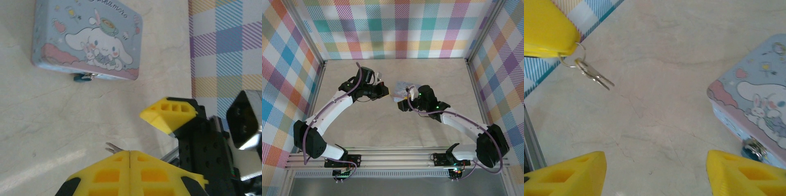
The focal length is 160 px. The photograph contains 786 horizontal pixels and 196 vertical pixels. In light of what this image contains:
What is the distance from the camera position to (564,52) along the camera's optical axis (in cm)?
8.9

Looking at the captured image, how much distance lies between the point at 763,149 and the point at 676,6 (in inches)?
17.07

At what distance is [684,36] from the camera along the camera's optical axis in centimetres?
38.7

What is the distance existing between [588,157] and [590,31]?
689 mm

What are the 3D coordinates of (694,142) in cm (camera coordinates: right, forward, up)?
(6.6, 26.0, -7.1)

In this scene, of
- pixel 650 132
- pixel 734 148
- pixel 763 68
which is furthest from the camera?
pixel 650 132

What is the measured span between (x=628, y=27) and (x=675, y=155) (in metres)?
0.420

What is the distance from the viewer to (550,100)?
1.579 feet

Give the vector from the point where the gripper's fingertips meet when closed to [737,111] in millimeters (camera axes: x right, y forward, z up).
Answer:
(95, 91, 20)

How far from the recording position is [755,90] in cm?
18.7

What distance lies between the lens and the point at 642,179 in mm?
263

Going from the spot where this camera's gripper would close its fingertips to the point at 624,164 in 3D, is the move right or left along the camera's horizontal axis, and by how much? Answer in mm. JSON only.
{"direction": "left", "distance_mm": 53}

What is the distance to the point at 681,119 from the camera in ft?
0.942

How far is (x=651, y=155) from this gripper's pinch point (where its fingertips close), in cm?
19.4

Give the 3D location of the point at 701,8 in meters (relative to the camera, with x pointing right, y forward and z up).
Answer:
(0.125, 0.412, 0.233)

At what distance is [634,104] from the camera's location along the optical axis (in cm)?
34.6

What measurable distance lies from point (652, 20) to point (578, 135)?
37.5cm

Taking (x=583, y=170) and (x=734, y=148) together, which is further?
(x=734, y=148)

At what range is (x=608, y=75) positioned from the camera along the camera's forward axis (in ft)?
1.408

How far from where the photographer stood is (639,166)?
10.84 inches

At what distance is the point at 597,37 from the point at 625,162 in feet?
1.469

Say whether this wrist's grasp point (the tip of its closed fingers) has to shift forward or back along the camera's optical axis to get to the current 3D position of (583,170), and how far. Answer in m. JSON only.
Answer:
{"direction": "back", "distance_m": 0.024}

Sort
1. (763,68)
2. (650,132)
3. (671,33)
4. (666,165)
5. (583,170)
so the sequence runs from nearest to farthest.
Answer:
1. (583,170)
2. (763,68)
3. (666,165)
4. (650,132)
5. (671,33)

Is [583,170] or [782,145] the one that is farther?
[782,145]

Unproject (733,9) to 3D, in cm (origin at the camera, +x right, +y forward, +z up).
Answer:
(18.5, 36.8, 20.7)

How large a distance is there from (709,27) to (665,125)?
0.252 meters

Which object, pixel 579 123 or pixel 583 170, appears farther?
pixel 579 123
